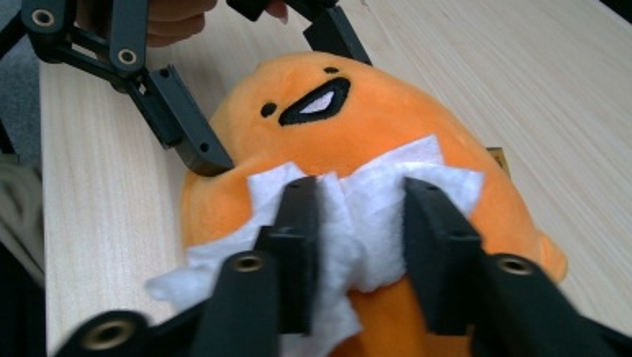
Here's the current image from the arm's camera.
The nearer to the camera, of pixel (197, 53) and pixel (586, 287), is pixel (586, 287).
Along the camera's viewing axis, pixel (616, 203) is 24.3 cm out.
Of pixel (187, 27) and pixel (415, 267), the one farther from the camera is pixel (187, 27).
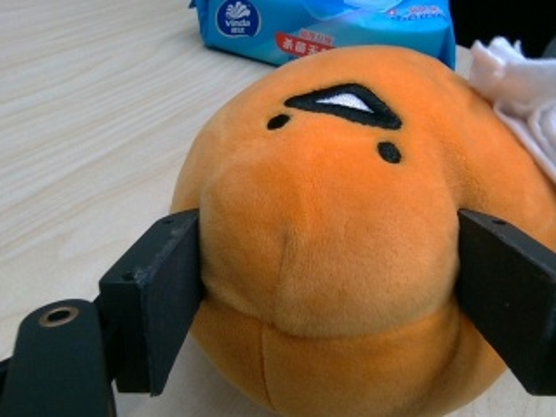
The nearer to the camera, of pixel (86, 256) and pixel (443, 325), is pixel (443, 325).
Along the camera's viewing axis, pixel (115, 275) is 6.6 cm out.
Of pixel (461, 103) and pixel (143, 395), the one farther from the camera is pixel (143, 395).
